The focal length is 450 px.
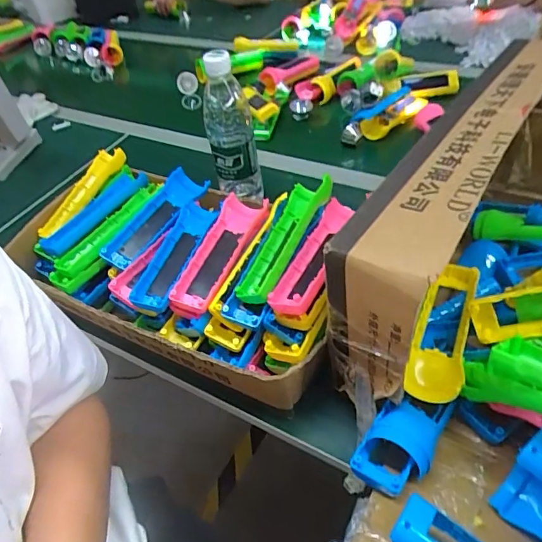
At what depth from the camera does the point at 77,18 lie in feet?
5.157

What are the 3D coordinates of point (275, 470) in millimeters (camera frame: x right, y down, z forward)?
(11, 554, 1244)

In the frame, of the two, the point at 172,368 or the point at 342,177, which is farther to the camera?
the point at 342,177

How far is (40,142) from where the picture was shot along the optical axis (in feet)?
3.010

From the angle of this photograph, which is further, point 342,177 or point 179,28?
point 179,28

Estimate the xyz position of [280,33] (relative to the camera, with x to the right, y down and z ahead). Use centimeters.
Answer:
(2.8, -68.8, 129.3)

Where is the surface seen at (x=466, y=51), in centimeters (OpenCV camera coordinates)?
(47.1, -52.7, 107.5)

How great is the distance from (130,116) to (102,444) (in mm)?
848

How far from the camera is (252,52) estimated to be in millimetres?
1140

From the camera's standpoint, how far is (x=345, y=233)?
1.070 feet

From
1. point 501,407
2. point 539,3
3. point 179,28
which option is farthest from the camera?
point 179,28

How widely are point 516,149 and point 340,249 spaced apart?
13.38 inches

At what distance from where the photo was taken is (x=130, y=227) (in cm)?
54.4

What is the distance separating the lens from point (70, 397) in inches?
14.96

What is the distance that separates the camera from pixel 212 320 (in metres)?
0.458

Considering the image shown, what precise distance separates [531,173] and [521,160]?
2.8 centimetres

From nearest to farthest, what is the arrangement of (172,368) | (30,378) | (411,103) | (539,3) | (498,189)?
1. (30,378)
2. (172,368)
3. (498,189)
4. (411,103)
5. (539,3)

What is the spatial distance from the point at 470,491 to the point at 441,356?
10.7 centimetres

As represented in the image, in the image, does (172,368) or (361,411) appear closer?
(361,411)

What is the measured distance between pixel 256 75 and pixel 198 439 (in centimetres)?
99.6

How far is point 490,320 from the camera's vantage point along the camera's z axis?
0.417 metres

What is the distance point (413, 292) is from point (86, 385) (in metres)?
0.289

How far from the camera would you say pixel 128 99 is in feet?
3.973
